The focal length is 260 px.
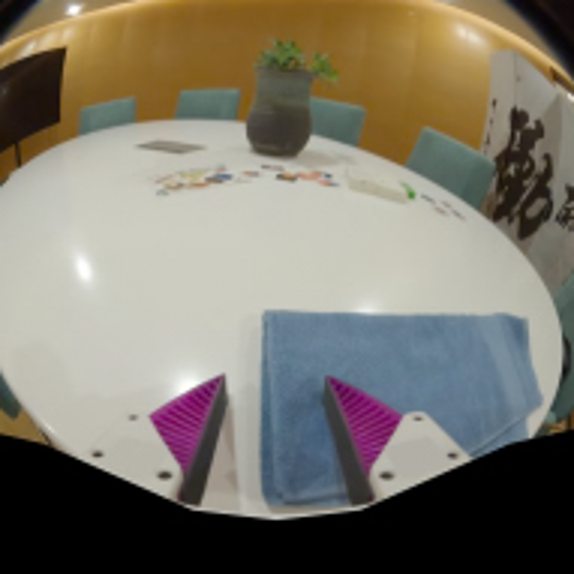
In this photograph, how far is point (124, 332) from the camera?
0.217 m

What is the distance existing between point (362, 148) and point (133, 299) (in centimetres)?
279.0

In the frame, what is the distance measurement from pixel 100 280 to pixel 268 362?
226mm

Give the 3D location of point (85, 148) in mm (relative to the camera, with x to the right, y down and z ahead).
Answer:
(-952, -656, 827)

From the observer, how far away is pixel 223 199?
44.8cm

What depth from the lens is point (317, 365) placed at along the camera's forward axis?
211 millimetres

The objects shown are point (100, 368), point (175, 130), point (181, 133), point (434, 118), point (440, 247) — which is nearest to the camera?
point (100, 368)

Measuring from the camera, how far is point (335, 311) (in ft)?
0.917

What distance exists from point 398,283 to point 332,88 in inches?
110.07

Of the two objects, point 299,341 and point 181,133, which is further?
point 181,133

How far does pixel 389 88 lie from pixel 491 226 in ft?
7.155

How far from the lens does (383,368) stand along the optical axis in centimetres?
21.5

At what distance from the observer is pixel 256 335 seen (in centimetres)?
24.2

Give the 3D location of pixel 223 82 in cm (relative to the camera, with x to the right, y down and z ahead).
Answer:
(-71.2, -238.7, 230.6)

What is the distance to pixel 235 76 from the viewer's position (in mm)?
2257

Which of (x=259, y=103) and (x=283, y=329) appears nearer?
(x=283, y=329)

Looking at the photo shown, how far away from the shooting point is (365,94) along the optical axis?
2.051 meters

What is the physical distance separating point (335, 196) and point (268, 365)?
16.81 inches

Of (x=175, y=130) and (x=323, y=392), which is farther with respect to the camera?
(x=175, y=130)

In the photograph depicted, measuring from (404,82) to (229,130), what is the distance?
2.043m

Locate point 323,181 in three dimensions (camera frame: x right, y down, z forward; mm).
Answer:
(88, -251, 592)

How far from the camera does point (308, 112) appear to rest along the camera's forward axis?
645 millimetres

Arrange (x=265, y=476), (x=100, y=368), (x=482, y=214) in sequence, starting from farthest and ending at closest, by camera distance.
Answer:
(x=482, y=214)
(x=100, y=368)
(x=265, y=476)
